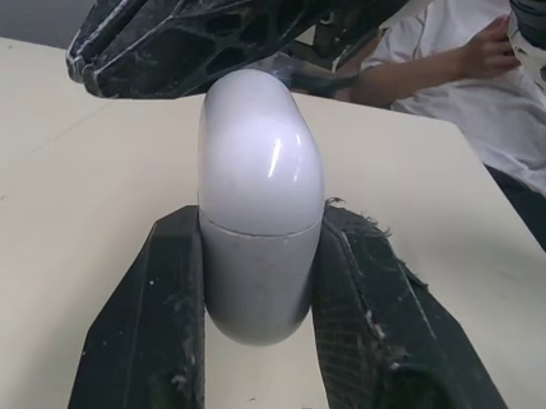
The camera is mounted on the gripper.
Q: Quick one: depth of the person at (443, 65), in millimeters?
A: 936mm
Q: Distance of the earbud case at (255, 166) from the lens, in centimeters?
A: 7.6cm
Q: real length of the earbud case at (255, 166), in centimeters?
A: 4.8cm
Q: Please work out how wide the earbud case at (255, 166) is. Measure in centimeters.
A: 1.9cm
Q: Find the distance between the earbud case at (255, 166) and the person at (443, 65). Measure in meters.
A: 0.981m
